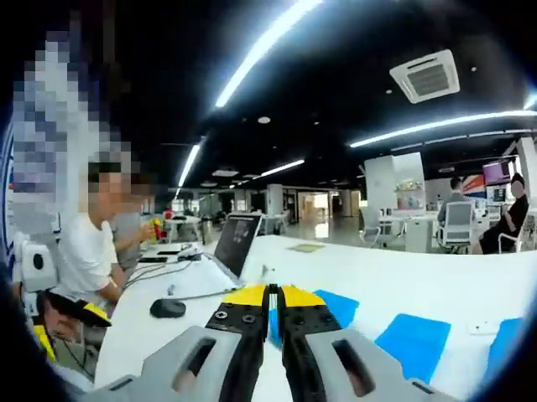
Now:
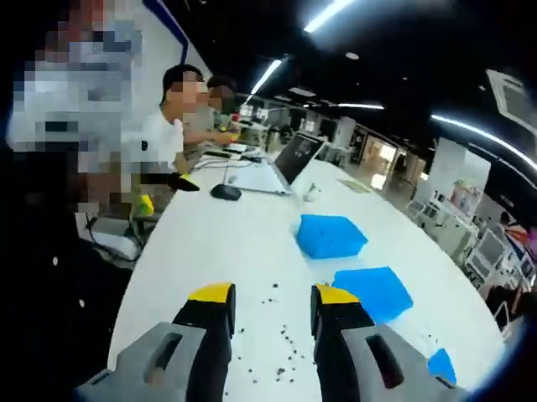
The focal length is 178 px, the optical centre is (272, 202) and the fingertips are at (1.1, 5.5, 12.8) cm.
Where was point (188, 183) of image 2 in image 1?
[103, 320]
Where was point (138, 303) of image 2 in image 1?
out of view
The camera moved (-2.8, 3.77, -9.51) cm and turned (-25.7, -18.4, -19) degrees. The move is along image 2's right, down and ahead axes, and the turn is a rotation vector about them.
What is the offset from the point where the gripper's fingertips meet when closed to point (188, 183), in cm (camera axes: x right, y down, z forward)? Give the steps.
Same point in image 1: (103, 320)
Lens distortion: too large to triangulate
Depth ≈ 30.4 cm
Right of the camera ≈ -15.8 cm
Down from the camera ≈ -3.5 cm
Offset = (right, down, depth) - fingertips = (-15.8, -3.5, 30.4) - (1.1, 5.5, 12.8) = (-16.9, -9.0, 17.6) cm
Between the fingers? no
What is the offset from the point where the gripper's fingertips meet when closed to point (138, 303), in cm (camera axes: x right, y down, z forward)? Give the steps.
Same point in image 1: out of view, so can't triangulate
Depth ≈ 18.1 cm
Right of the camera ≈ -20.8 cm
Down from the camera ≈ 15.7 cm
Offset = (right, down, depth) - fingertips = (-20.8, 15.7, 18.1) - (1.1, 5.5, 12.8) = (-21.9, 10.2, 5.3) cm
Between the fingers? no
